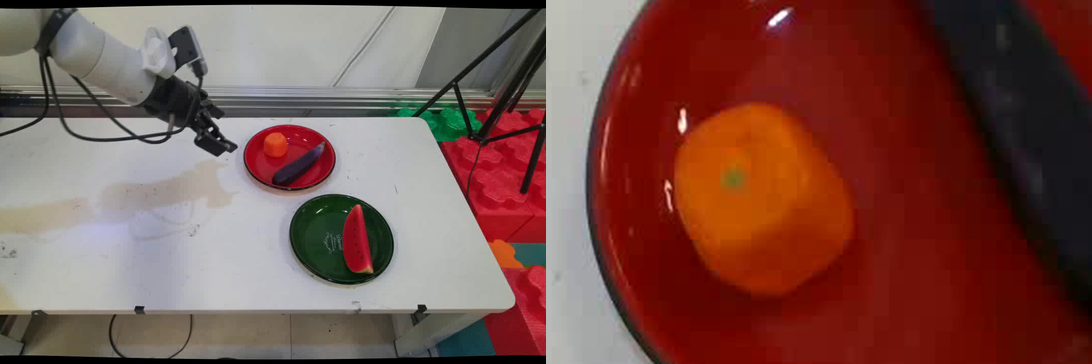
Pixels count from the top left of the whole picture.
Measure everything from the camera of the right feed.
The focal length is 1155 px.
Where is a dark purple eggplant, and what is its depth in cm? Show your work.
Location: (1031, 127)
Edge pixels: (974, 115), (1068, 67)
Size in the image = sqrt((1068 - 974)**2 + (115 - 67)**2) = 106 px
True size ~ 3.7 cm
Depth = focal length * true size / size in the image = 1155 * 3.7 / 106 = 40.3 cm
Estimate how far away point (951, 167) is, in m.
0.445
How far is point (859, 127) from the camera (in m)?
0.461
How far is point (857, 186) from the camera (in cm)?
45.1
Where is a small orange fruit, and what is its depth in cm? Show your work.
Location: (761, 196)
Edge pixels: (710, 116), (808, 279)
Size in the image = sqrt((808 - 710)**2 + (279 - 116)**2) = 190 px
True size ~ 6.9 cm
Depth = focal length * true size / size in the image = 1155 * 6.9 / 190 = 41.9 cm
